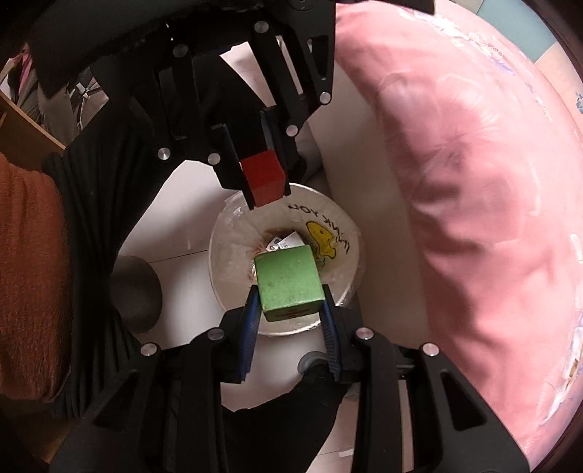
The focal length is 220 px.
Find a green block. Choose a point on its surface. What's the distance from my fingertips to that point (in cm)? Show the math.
Where the fingertips would meet: pixel (290, 300), depth ≈ 12.9 cm
Green block: pixel (289, 282), depth ≈ 10.1 cm
Ahead = object depth − fingertip depth = 10.1 − 12.9 = -2.8 cm
Right of the fingertips ≈ -0.1 cm
Down from the fingertips ≈ -1.6 cm
Total distance = √(ahead² + right² + down²) = √((-2.8)² + (-0.1)² + (-1.6)²) = 3.2 cm
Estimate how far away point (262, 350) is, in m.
0.579
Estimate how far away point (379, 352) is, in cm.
6.6
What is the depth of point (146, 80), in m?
0.065
